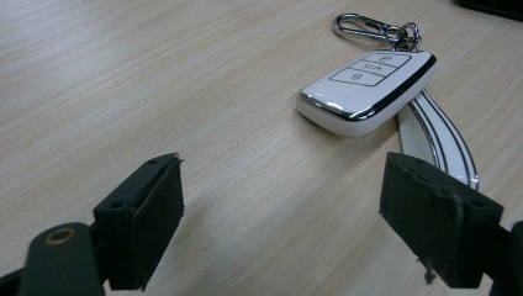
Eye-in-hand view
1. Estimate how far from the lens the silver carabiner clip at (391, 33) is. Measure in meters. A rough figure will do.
0.17 m.
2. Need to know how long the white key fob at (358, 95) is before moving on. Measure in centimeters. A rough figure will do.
7 cm.
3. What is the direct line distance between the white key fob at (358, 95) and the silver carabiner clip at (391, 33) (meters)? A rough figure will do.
0.08 m.
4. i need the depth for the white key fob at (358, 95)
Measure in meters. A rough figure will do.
0.12 m.
